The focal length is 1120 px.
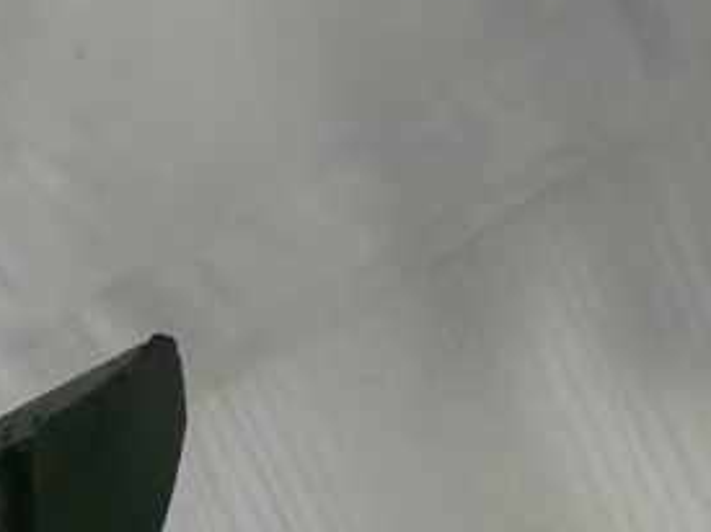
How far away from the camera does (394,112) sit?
8.75 inches

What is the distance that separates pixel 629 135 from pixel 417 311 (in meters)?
0.056

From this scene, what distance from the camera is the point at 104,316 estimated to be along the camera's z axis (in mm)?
252

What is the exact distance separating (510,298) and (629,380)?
0.029 meters

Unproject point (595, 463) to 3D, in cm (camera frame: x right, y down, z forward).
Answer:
(4.9, 4.0, 22.1)

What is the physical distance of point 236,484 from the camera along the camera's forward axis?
0.249 m

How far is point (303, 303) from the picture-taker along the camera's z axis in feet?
0.776

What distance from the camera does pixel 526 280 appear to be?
21.9 centimetres

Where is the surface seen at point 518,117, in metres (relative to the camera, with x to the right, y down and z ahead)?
(0.032, -0.029, 0.214)

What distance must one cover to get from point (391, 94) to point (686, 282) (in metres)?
0.069

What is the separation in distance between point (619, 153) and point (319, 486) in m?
0.095

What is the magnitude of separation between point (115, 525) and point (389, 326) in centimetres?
10.7

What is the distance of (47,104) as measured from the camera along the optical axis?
0.810 ft

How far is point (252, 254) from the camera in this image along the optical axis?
0.238m

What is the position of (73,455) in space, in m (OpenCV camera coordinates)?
(-0.027, 0.019, 0.119)

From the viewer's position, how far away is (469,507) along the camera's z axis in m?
0.232

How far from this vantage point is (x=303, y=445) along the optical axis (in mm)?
242

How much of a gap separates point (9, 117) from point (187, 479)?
8.6cm
